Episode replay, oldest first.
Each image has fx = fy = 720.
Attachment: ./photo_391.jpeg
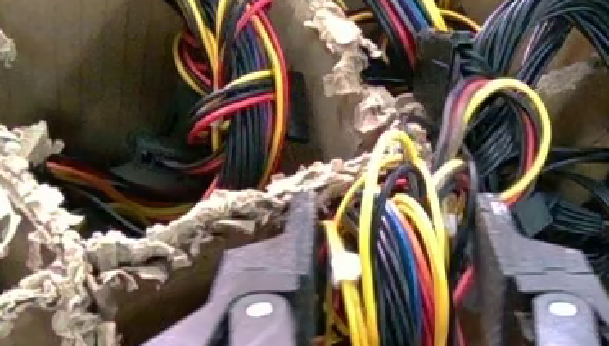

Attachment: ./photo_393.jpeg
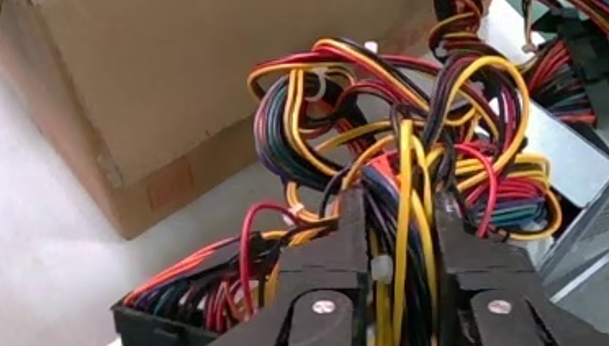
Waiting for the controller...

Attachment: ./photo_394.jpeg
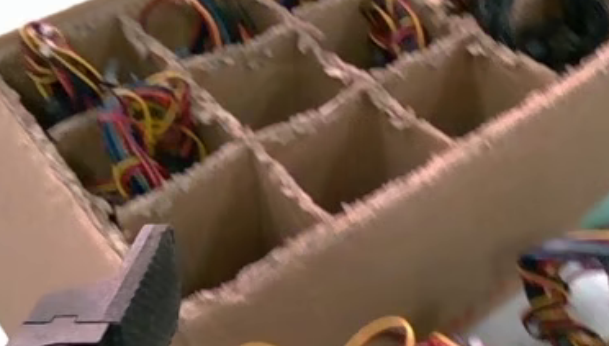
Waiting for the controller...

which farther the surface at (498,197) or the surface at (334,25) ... The surface at (334,25)
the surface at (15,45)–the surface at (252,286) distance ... 0.25 meters
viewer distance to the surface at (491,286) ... 0.47 meters
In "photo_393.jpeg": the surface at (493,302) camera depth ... 0.12 meters
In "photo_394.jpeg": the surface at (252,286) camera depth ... 0.34 meters
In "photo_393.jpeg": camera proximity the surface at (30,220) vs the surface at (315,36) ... The surface at (315,36)
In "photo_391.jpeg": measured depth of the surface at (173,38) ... 0.23 meters
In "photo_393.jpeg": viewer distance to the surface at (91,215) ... 0.50 meters
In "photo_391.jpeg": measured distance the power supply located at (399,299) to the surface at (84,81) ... 0.12 meters
